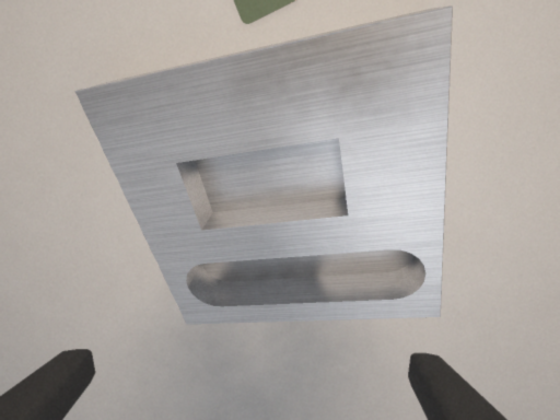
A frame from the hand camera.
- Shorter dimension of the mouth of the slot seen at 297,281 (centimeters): 3.5
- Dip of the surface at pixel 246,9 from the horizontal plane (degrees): 0
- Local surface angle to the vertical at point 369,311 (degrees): 90
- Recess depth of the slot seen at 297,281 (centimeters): 2.3
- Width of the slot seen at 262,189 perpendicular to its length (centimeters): 4.0
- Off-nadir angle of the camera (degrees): 31
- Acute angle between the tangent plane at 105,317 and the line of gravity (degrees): 90
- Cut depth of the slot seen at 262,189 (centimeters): 1.9
